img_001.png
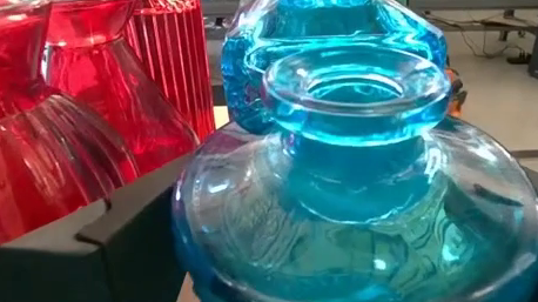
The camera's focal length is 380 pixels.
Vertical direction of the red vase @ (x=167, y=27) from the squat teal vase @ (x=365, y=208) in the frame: up
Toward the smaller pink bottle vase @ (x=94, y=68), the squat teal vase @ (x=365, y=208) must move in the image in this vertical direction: up.
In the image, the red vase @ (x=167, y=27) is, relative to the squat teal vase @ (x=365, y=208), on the left.
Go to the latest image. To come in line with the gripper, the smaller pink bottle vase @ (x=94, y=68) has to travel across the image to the right.
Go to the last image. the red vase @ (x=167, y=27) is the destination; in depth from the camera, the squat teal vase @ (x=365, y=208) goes farther
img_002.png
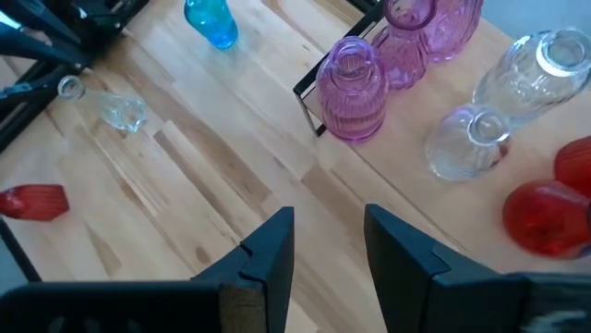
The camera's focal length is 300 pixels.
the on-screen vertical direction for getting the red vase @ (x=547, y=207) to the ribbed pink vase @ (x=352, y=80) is up
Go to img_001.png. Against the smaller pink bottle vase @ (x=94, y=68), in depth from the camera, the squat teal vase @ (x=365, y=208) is closer.
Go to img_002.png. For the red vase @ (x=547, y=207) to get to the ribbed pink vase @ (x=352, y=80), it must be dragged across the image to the left.
